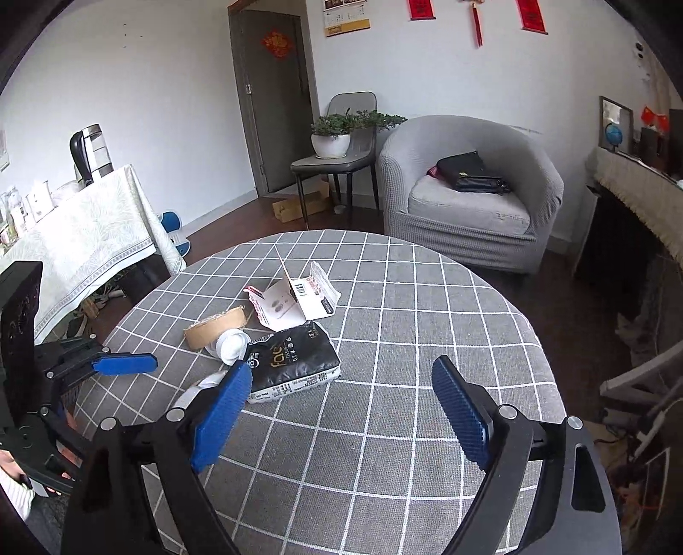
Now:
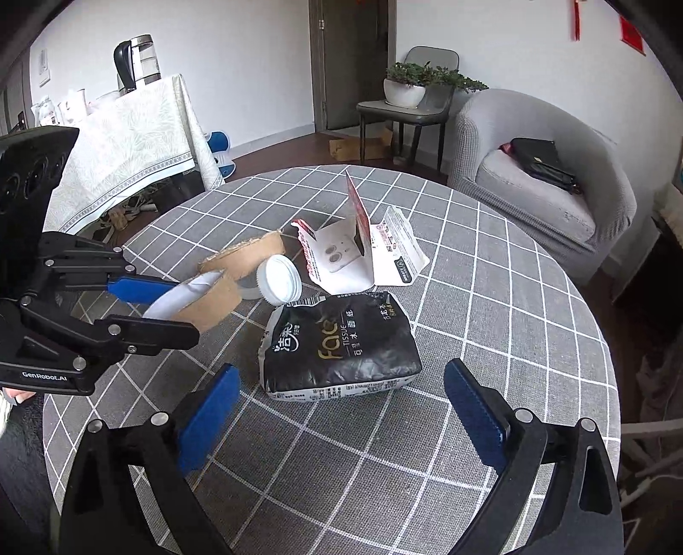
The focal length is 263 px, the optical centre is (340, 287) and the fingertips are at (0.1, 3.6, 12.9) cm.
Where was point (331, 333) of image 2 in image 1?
[278, 352]
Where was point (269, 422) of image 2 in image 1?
[251, 421]
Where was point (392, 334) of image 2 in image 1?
[318, 346]
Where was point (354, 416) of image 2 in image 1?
[306, 405]
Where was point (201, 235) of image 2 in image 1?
[179, 310]
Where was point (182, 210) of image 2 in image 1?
[159, 292]
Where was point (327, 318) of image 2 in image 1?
[275, 345]
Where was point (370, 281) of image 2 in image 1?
[304, 318]
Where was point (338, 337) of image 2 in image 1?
[283, 354]
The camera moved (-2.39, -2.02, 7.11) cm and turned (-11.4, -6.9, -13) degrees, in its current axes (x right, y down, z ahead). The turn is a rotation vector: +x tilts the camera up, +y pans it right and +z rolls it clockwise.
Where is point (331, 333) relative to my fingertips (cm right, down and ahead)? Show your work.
Same point in image 1: (278, 352)
Lens distortion: small
Corrected for the turn = (278, 352) rotated by (11.4, 6.9, 13) degrees = (305, 287)
Disparity in y = 287 − 333 = -46 px
Pixels from centre = 287 − 287 = 0 px
Depth = (focal length × move down − pixels from centre × move ahead) ÷ disparity = (263 × (-2.02) − 0 × 7.11) ÷ (-46) = (-531.26 − 0) ÷ (-46) = -531.26 ÷ (-46) = 11.5 cm
Right of the camera = (x − centre x) × depth ÷ focal length = (331 − 340) × 11.5 ÷ 263 = -0.4 cm
Down from the camera = (y − centre y) × depth ÷ focal length = (333 − 287) × 11.5 ÷ 263 = 2.0 cm
Offset = (right, down, depth) − fingertips = (-0.4, 2.0, 11.5) − (0.1, 3.6, 12.9) = (-0.5, -1.6, -1.4) cm
Between the fingers? no
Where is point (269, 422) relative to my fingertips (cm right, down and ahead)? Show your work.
Same point in image 1: (251, 421)
Lens distortion: large, but it mostly cancels out here
Corrected for the turn = (251, 421) rotated by (11.4, 6.9, 13) degrees = (270, 340)
Disparity in y = 340 − 422 = -82 px
Pixels from centre = 340 − 287 = 53 px
Depth = (focal length × move down − pixels from centre × move ahead) ÷ disparity = (263 × (-2.02) − 53 × 7.11) ÷ (-82) = (-531.26 − 376.83) ÷ (-82) = -908.09 ÷ (-82) = 11.1 cm
Right of the camera ≈ -3.4 cm
Down from the camera ≈ 6.5 cm
Offset = (right, down, depth) − fingertips = (-3.4, 6.5, 11.1) − (0.1, 3.6, 12.9) = (-3.5, 2.9, -1.8) cm
Between the fingers? no
